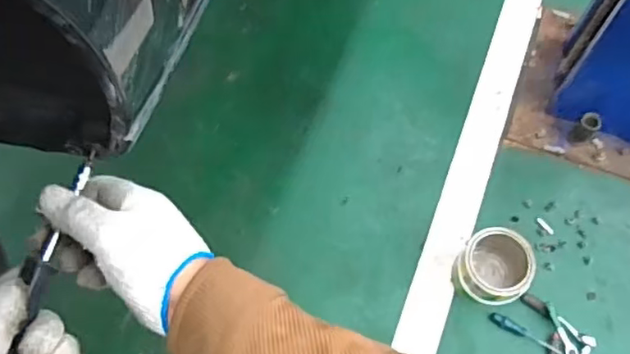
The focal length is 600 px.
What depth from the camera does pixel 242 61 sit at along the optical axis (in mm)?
1763

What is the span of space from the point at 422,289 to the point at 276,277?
369 mm

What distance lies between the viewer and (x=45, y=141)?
0.525 metres

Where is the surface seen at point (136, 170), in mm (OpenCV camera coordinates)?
(-482, -19, 1632)

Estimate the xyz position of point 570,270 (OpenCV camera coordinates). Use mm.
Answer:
(639, 233, 1511)

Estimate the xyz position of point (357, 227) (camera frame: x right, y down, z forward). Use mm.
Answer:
(108, 129, 1543)

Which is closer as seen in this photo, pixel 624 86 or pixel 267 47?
pixel 624 86

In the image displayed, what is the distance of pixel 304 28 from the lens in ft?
5.750

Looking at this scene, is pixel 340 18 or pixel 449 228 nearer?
pixel 449 228

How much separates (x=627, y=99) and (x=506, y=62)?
1.202ft

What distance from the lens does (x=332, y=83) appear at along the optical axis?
66.75 inches

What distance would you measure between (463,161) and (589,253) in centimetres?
39.3

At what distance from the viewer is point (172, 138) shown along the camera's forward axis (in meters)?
1.688

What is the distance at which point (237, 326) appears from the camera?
0.403 meters

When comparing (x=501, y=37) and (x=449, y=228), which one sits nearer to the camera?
(x=449, y=228)

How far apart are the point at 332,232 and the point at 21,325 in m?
1.164

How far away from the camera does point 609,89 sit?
5.005ft

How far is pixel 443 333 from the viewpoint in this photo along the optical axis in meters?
1.452

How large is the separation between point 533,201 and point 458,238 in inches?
9.14

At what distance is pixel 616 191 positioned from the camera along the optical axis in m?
1.614

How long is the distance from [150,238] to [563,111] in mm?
1467
